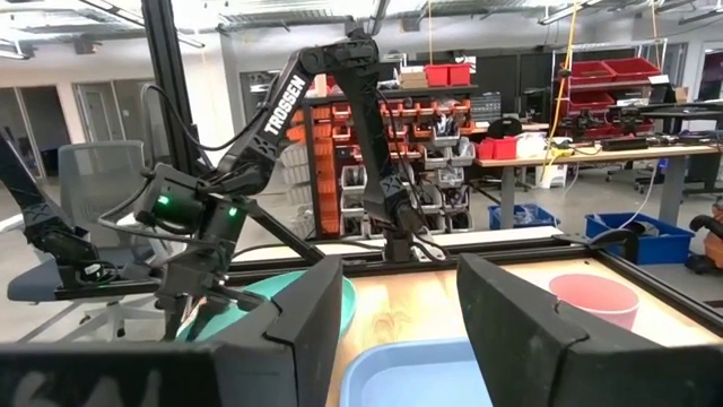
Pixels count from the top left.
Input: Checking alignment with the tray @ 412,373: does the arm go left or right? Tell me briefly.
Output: right
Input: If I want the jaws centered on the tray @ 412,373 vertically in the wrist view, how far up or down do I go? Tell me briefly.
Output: Target offset 277 mm down.
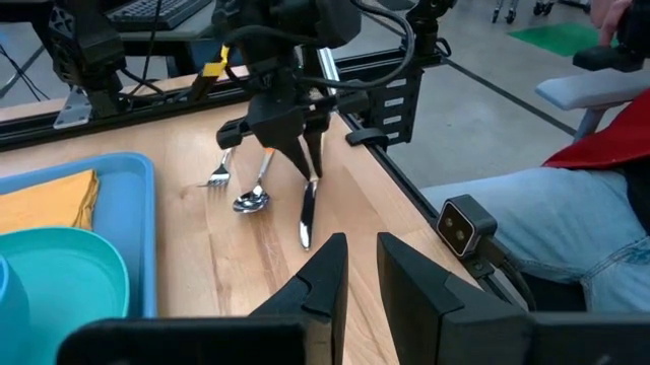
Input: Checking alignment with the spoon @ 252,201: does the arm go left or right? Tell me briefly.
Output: left
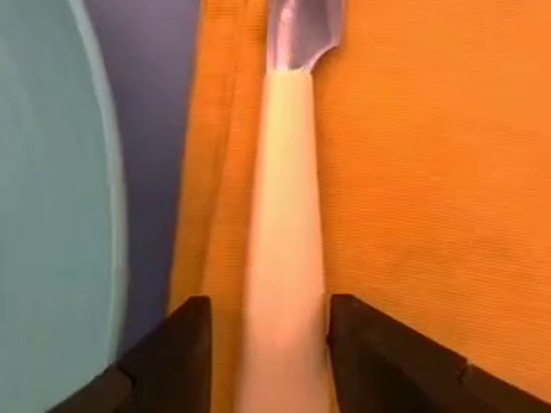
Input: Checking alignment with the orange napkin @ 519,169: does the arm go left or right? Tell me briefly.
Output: right
